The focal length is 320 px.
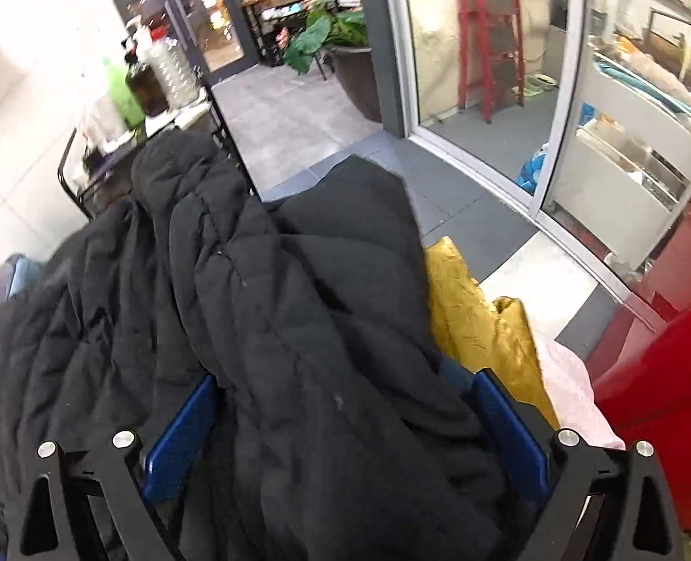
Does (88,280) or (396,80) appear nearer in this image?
(88,280)

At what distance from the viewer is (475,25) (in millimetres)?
1068

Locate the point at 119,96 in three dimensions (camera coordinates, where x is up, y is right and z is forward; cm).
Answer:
(39.5, -48.2, 45.9)

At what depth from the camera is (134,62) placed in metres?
0.409

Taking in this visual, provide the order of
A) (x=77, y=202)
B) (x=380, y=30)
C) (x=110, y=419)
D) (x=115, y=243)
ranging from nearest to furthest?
(x=110, y=419)
(x=115, y=243)
(x=77, y=202)
(x=380, y=30)

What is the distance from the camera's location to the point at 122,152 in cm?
45.1

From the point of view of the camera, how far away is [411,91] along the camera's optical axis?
128.6cm

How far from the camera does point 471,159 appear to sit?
129.2 centimetres

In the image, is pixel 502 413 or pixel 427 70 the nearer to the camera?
pixel 502 413

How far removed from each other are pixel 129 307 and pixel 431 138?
5.217ft

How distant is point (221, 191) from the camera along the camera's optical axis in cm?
9.4

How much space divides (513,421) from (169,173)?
0.142m

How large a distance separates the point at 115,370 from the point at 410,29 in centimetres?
148.9

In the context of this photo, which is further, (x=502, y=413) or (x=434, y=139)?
(x=434, y=139)

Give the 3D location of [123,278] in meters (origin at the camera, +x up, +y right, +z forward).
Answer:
(0.001, -0.083, 0.097)

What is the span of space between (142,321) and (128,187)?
563 mm

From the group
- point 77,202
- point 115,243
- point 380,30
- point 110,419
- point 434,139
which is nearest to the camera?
point 110,419

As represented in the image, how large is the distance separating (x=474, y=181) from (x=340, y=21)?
4.508ft

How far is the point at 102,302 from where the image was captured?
9.7 cm

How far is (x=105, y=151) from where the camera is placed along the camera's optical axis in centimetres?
46.5

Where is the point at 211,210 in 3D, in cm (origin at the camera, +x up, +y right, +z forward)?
(2.1, -4.1, 8.9)

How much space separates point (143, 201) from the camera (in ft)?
0.324

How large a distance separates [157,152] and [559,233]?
4.370ft
